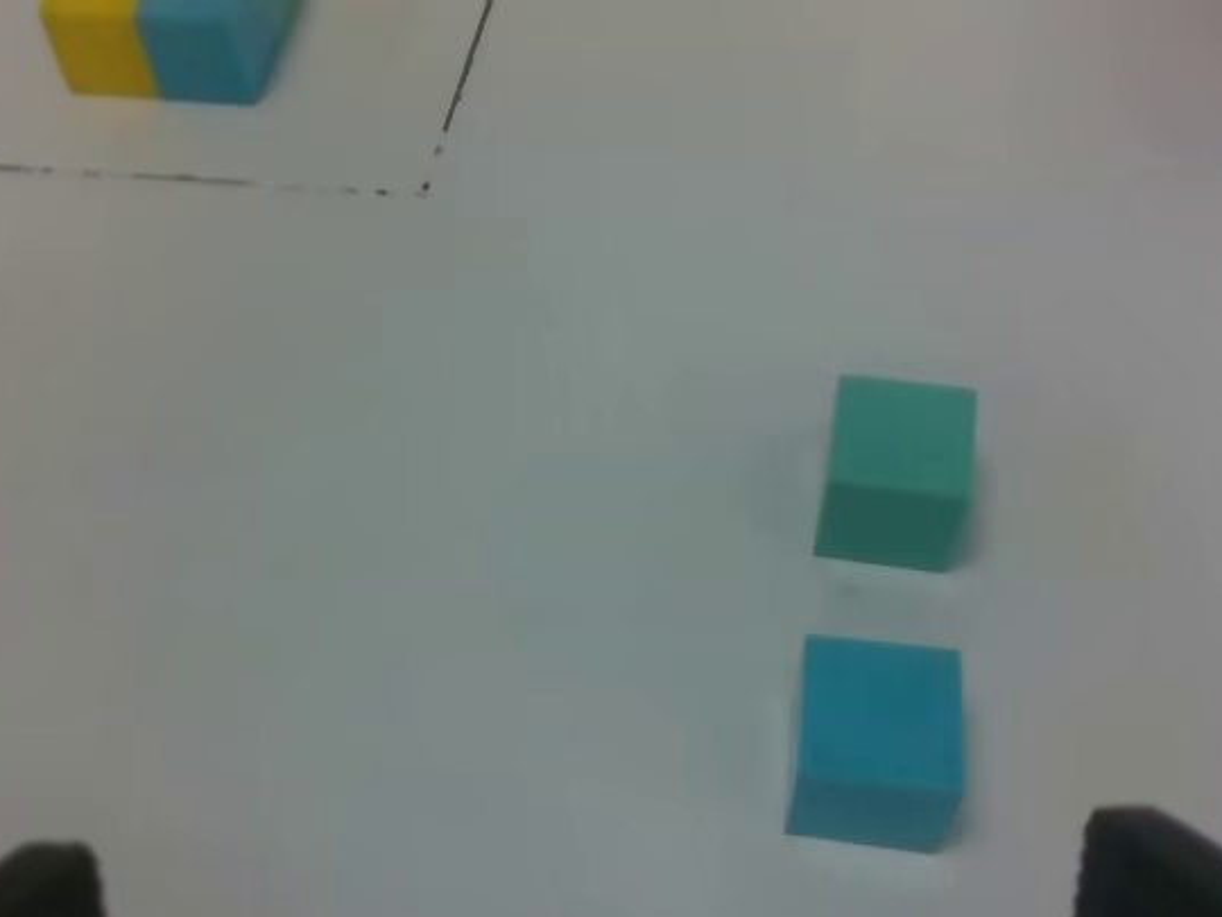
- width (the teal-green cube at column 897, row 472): 39mm
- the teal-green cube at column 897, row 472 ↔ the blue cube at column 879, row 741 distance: 84mm
